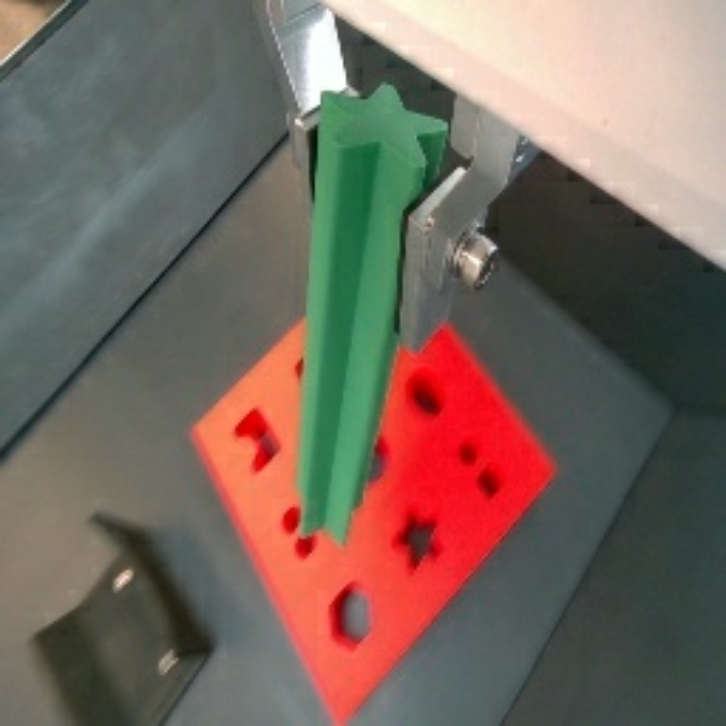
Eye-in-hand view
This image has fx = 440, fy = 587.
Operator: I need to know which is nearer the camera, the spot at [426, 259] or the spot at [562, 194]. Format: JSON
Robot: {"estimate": "spot at [426, 259]"}
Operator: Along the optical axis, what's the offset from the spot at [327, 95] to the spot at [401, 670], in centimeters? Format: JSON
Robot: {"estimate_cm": 25.6}
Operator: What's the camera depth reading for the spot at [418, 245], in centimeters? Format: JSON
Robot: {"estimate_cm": 11.0}
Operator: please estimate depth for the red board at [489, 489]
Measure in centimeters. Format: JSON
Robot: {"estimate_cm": 39.1}
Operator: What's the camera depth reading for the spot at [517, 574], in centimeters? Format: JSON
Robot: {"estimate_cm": 39.3}
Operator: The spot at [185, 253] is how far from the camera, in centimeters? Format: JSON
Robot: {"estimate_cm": 53.6}
